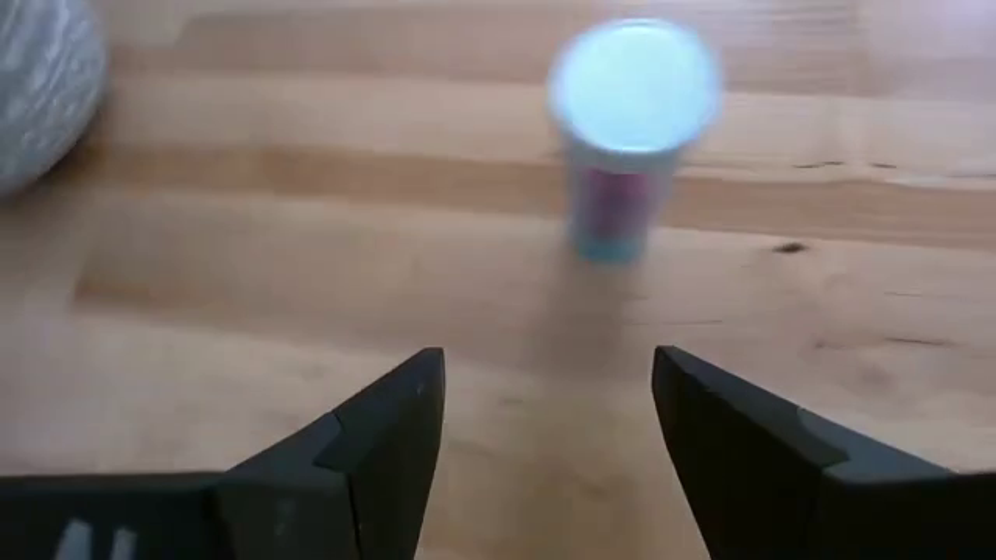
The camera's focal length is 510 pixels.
Can I get the width of the white cap? (Unit: m) Digits only. -> 0.027
